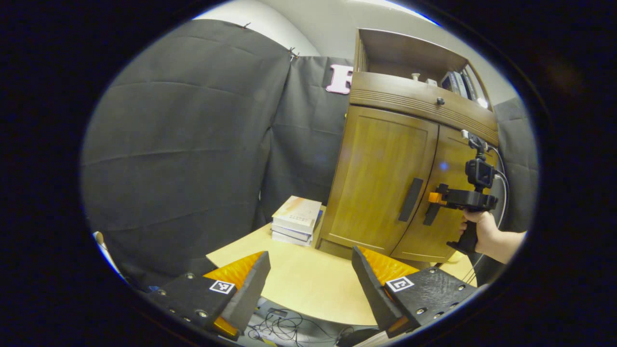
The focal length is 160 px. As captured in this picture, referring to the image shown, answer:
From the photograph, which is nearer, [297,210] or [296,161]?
[297,210]

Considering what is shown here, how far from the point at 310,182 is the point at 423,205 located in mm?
831

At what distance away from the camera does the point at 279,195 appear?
123.0 centimetres

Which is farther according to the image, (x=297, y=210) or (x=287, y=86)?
(x=287, y=86)

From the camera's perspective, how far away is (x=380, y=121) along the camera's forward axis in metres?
0.412

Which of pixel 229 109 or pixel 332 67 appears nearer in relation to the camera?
pixel 229 109

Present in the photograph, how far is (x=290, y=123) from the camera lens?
112.7 centimetres

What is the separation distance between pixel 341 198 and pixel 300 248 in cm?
33.0

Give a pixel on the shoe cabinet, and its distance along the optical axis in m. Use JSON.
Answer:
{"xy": [385, 178], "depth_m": 0.435}

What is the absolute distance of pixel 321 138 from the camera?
107.1 cm

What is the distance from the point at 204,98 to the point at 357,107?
0.717 metres

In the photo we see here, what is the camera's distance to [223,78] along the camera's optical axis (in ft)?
1.917

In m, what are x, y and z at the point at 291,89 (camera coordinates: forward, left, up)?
(1.072, 0.138, 0.784)

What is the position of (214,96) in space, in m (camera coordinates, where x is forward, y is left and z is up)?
(0.597, 0.495, 0.466)

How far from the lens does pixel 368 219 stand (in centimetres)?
48.0

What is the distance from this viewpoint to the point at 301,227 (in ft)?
1.969

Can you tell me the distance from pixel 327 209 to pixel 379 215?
0.189 meters

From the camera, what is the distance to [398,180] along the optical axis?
41.7cm

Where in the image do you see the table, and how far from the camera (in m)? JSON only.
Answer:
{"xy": [308, 284], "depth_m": 0.412}
